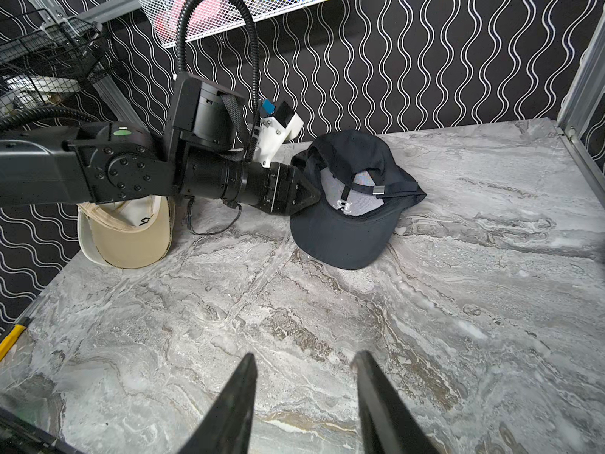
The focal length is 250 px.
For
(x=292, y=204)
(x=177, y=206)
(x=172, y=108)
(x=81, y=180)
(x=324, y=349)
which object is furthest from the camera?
(x=177, y=206)

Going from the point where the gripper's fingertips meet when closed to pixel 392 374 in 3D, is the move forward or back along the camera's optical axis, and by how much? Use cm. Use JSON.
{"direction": "forward", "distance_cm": 22.8}

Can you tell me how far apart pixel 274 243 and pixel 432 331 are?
1.040ft

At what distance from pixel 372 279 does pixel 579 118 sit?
0.52m

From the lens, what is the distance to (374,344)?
0.35 m

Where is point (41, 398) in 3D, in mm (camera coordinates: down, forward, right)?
(270, 443, -438)

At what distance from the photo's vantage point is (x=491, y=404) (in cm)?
27.9

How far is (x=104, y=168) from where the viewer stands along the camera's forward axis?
27.0 centimetres

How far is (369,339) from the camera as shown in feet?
1.17

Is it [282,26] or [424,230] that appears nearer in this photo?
[424,230]

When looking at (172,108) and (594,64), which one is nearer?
(172,108)

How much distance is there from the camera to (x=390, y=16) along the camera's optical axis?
51.1 centimetres

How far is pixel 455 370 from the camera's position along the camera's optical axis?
307 millimetres

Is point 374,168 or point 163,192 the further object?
point 374,168

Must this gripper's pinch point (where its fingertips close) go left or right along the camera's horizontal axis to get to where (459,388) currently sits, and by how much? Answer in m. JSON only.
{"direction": "right", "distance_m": 0.182}

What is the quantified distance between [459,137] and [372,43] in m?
0.28

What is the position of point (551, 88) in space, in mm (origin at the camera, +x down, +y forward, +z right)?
(-270, 511, 522)

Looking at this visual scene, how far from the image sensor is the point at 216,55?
0.68m

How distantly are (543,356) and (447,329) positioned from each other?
0.10 metres

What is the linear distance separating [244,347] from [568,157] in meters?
0.67

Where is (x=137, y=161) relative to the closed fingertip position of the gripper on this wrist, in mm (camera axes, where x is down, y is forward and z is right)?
(-115, 183, -182)

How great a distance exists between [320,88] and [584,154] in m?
0.56

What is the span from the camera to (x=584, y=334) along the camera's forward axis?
294 mm

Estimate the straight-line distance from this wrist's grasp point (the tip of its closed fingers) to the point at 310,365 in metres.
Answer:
0.29

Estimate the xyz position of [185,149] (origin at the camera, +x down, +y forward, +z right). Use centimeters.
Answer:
(-8.8, 31.0, -14.1)

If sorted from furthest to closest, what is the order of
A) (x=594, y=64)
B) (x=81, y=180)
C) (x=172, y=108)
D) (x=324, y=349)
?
(x=594, y=64) → (x=324, y=349) → (x=172, y=108) → (x=81, y=180)

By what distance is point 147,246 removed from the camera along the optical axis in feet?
1.93
